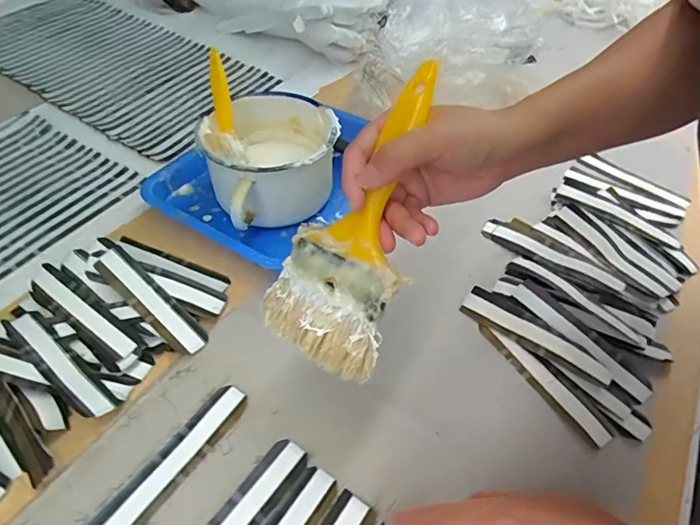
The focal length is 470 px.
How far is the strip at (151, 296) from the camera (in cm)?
45.3
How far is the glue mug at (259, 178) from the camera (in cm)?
55.0
